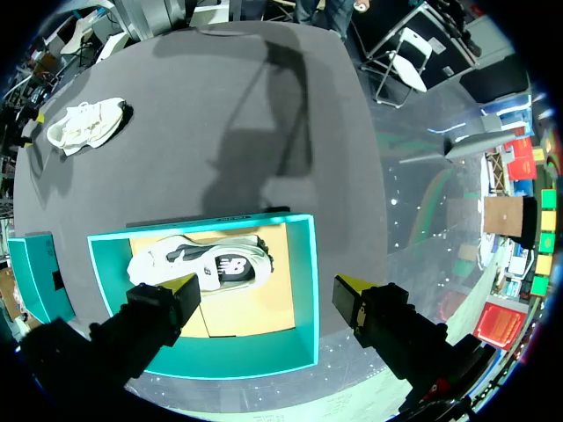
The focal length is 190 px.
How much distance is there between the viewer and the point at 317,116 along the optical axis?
0.40 meters

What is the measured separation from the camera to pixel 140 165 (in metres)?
0.33

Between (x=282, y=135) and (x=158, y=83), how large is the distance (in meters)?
0.36

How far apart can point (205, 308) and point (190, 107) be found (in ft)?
1.49

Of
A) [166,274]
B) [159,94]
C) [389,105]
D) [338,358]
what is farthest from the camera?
[389,105]

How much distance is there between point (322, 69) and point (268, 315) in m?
0.66

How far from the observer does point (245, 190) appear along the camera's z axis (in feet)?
1.23

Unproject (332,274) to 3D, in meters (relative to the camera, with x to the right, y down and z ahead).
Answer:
(0.137, 0.155, 0.414)

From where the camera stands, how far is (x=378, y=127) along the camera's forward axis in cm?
132.0

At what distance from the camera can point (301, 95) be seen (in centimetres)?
39.3

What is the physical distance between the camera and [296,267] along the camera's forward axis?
0.34 meters

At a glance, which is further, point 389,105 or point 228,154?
point 389,105

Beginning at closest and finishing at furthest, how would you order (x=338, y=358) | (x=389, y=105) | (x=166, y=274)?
(x=166, y=274)
(x=338, y=358)
(x=389, y=105)

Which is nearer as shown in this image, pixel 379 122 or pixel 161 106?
pixel 161 106

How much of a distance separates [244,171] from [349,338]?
1626 mm

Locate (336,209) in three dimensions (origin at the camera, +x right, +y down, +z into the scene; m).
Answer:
(0.141, -0.001, 0.412)

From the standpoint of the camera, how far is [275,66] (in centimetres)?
37.9

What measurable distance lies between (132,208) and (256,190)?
28.8 cm

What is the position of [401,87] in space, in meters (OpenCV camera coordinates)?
(1.425, -1.383, 1.382)

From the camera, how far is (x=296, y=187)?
0.39m

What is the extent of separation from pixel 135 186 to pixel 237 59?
0.40m

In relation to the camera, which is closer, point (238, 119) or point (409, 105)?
point (238, 119)

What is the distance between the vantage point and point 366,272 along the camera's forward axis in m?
0.43
